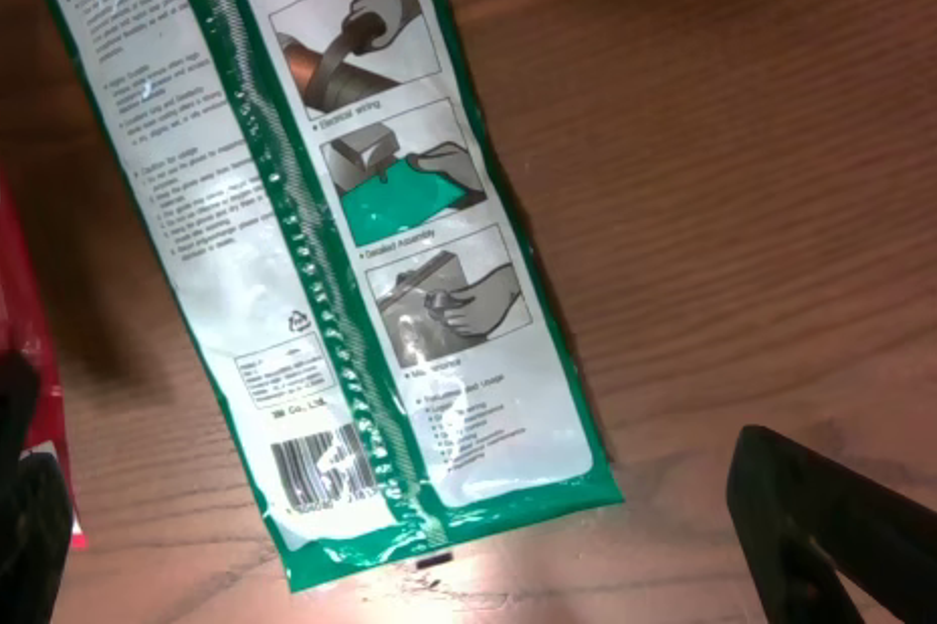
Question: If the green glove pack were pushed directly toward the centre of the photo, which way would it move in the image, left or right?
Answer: right

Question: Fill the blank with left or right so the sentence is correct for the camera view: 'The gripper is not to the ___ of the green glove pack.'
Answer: left

